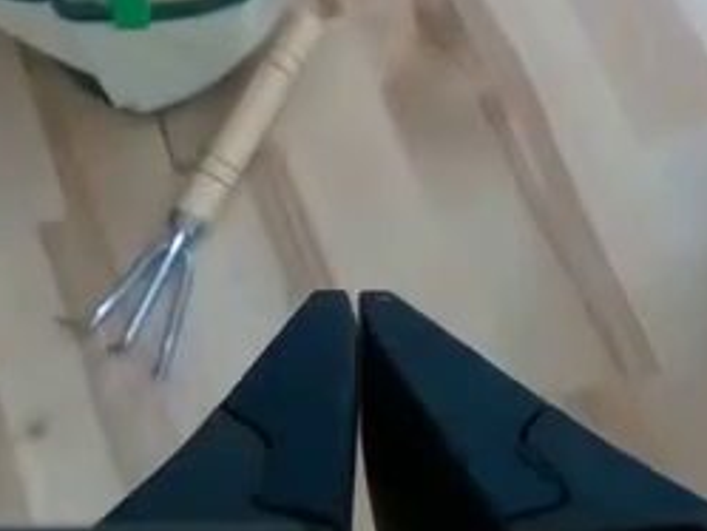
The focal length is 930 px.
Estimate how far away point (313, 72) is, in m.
0.375
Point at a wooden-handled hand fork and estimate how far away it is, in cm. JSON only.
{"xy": [157, 274], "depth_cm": 34.9}
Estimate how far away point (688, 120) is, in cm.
36.8
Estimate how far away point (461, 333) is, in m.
0.344
